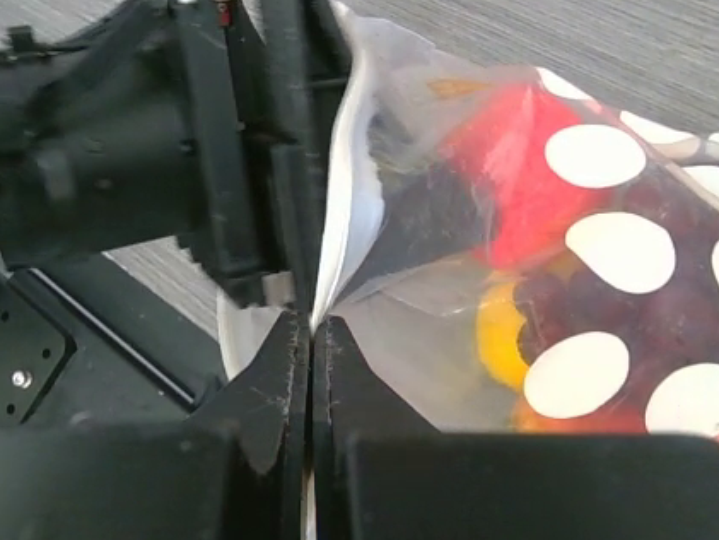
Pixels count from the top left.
Question: Which is the more faraway one, the spot at pixel (704, 19) or the spot at pixel (263, 262)?
A) the spot at pixel (704, 19)
B) the spot at pixel (263, 262)
Answer: A

Question: Say which is more distant from the camera: the spot at pixel (183, 79) or the spot at pixel (607, 340).
A) the spot at pixel (183, 79)
B) the spot at pixel (607, 340)
Answer: B

Question: What depth does the camera see the spot at pixel (475, 255) at?
A) 48 cm
B) 5 cm
C) 23 cm
D) 11 cm
Answer: C

